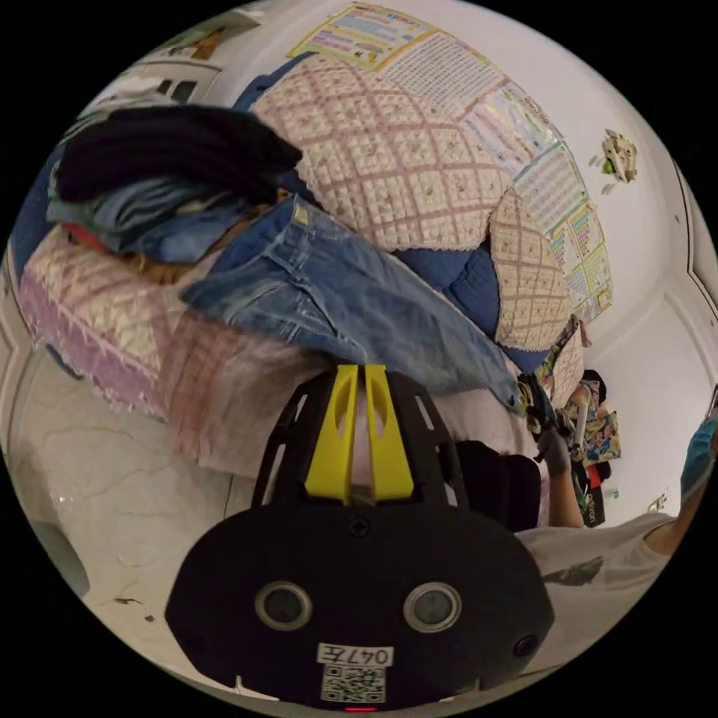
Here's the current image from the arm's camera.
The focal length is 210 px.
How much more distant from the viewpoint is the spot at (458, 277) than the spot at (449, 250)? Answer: ~0.193 m
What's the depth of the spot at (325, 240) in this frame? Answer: ~0.585 m
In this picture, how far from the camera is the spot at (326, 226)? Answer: ~0.643 m
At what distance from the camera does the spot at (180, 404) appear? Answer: ~0.228 m
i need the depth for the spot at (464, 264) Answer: ~1.019 m
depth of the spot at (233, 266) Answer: ~0.333 m
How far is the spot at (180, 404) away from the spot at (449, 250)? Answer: ~1.148 m
